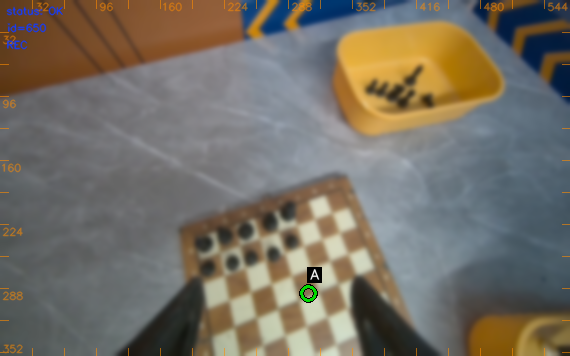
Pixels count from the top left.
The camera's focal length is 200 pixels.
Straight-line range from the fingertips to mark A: 16.9 cm.
